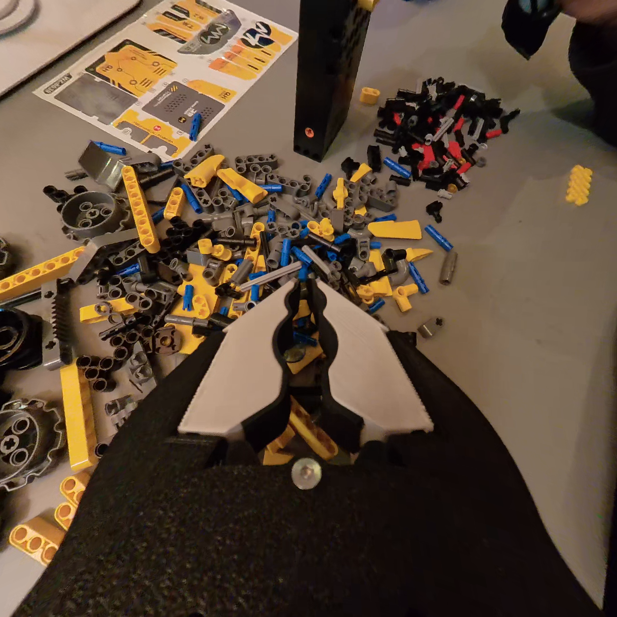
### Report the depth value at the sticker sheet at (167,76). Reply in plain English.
I'd say 0.218 m.

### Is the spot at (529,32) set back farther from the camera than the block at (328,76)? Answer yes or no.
yes

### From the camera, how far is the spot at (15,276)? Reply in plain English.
I'd say 0.148 m.

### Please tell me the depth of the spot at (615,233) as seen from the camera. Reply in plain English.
The depth is 0.205 m.

